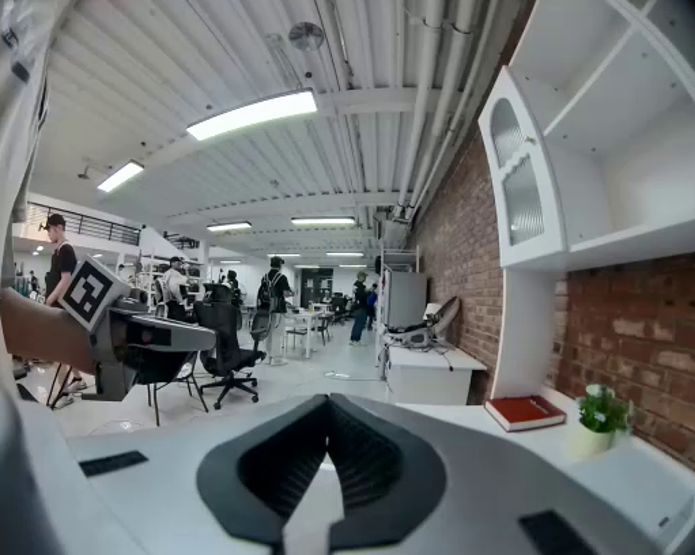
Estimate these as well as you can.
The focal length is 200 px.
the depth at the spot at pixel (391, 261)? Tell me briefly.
Its depth is about 3.65 m.
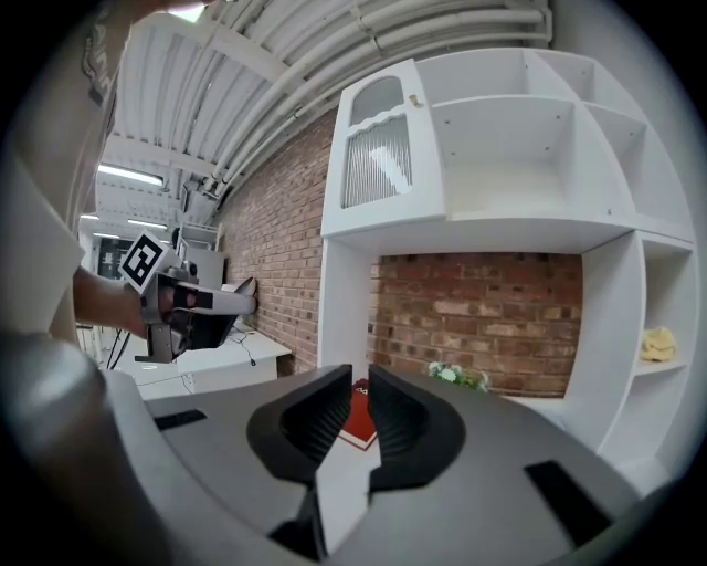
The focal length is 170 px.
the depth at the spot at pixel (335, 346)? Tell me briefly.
Its depth is about 0.47 m.
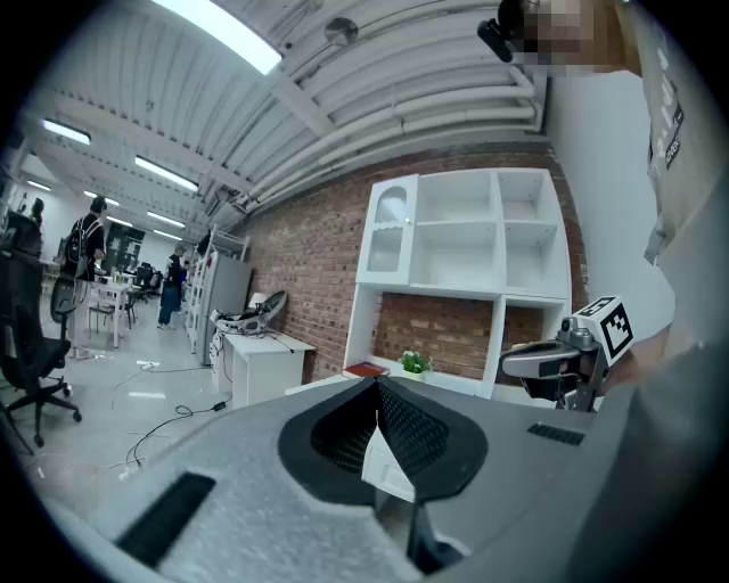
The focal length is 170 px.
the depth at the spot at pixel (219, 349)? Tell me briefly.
Its depth is about 1.34 m.
